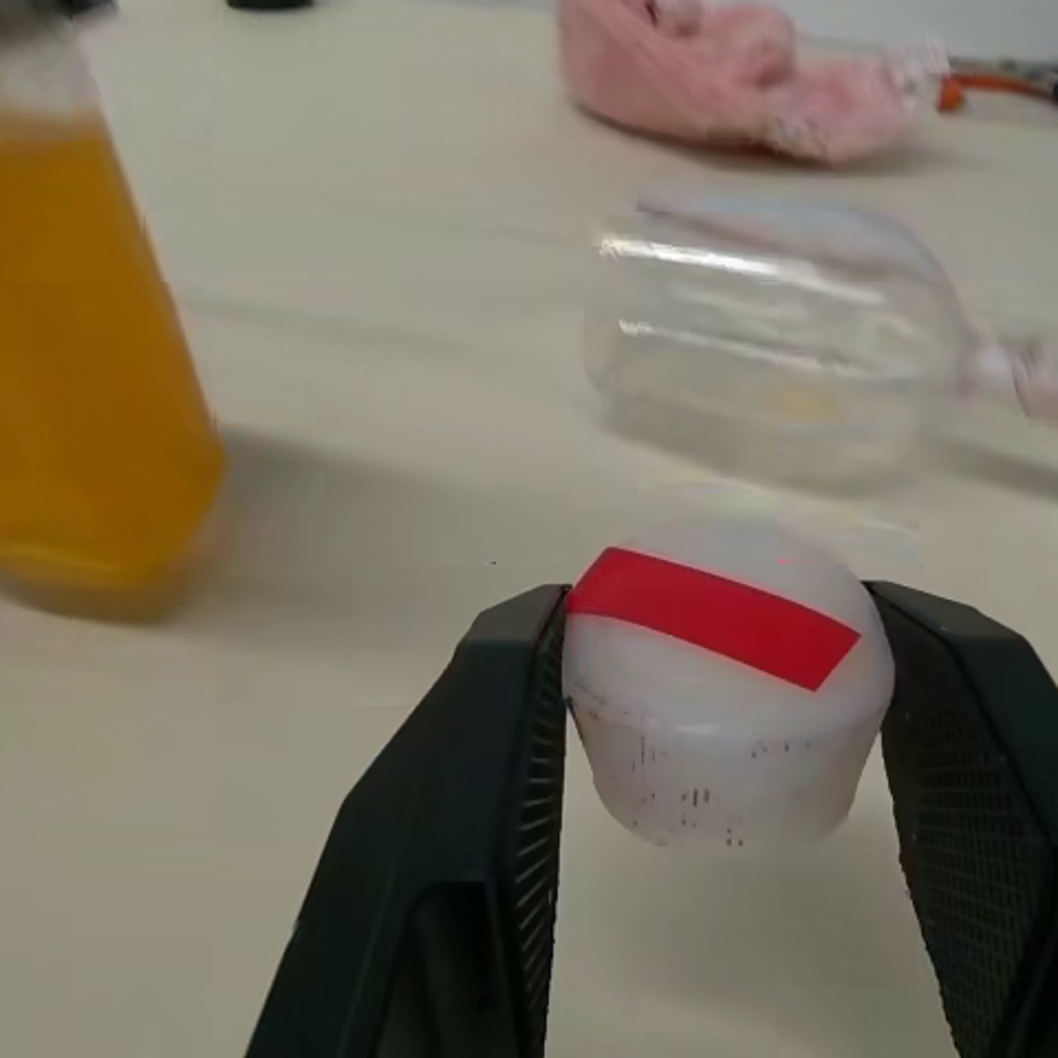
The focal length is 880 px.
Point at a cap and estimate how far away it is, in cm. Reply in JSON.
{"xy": [721, 675], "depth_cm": 8.1}
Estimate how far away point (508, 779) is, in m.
0.064
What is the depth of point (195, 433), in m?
0.191
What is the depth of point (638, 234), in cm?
23.1
